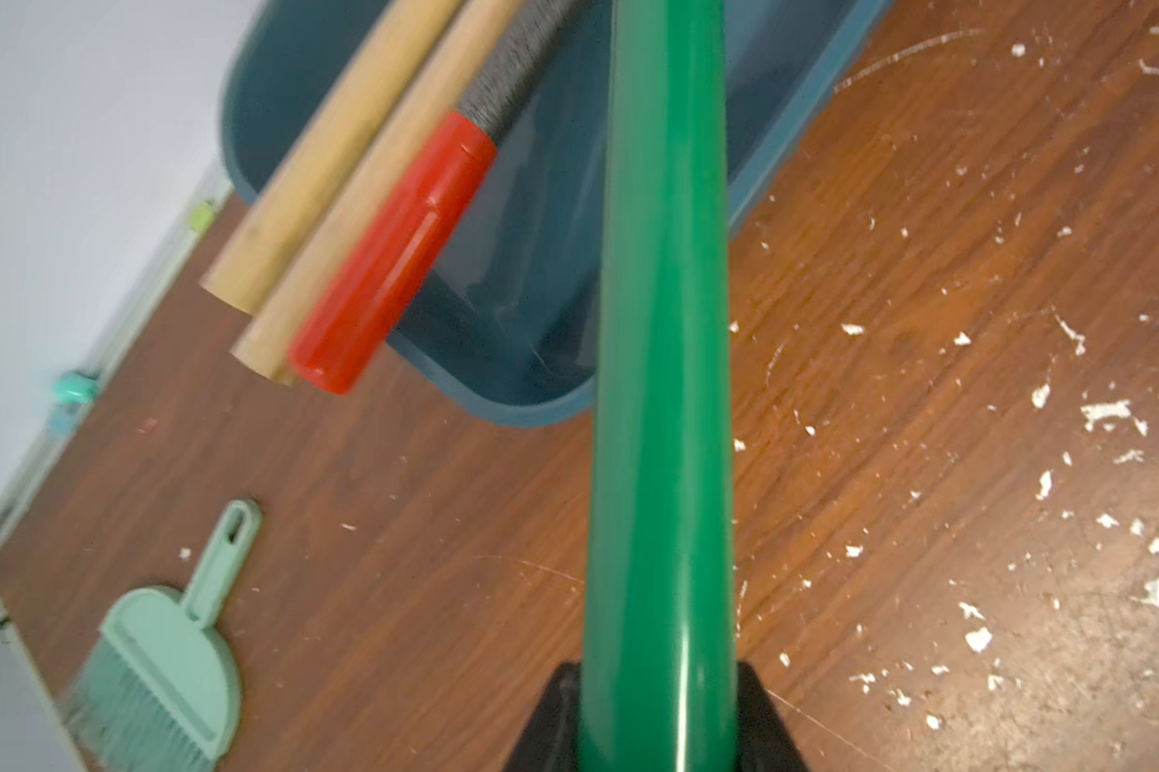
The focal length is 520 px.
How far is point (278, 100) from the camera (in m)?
0.255
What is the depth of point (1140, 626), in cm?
20.1
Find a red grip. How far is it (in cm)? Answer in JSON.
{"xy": [363, 303], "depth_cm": 19.8}
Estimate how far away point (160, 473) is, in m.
0.344
